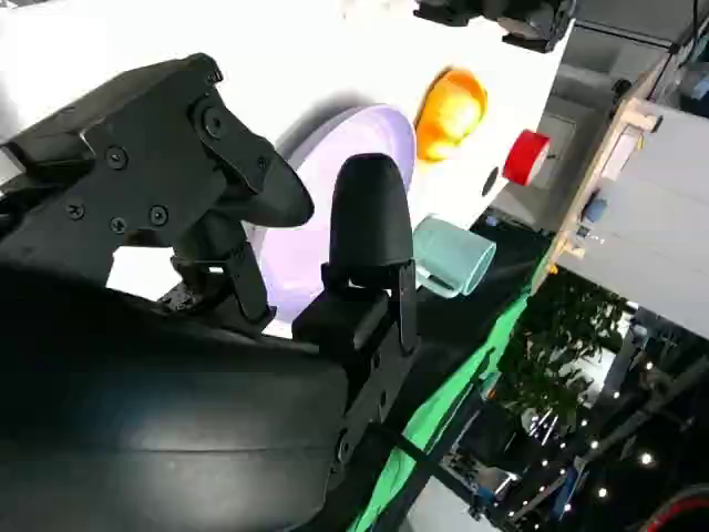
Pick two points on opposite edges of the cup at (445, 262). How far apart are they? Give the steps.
Real span ≈ 9.3 cm
Edges: (434, 292), (460, 228)
Span in the image = √((460 - 434)² + (292 - 228)²) = 69 px
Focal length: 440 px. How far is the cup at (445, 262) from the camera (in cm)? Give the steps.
Distance from the camera = focal length × real span / span in the image = 440 × 9.3 / 69 = 59.3 cm
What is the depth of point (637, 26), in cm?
222.7
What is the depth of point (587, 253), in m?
2.511
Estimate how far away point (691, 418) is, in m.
4.668
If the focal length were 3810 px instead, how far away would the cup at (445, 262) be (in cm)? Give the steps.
Distance from the camera = focal length × real span / span in the image = 3810 × 9.3 / 69 = 513.5 cm
